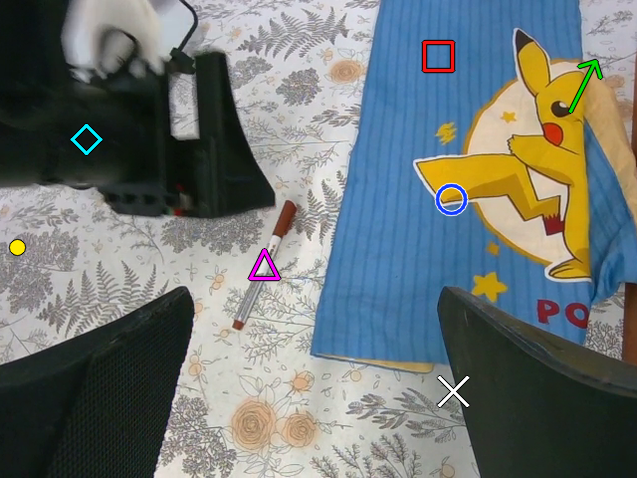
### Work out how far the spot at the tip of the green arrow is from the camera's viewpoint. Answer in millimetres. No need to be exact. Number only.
458

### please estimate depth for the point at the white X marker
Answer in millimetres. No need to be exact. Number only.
343

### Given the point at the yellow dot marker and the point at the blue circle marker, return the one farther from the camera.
point at the yellow dot marker

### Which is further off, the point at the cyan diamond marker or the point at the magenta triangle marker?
point at the magenta triangle marker

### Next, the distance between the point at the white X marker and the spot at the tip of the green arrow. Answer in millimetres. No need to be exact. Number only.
384

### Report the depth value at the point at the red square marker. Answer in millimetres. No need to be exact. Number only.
493

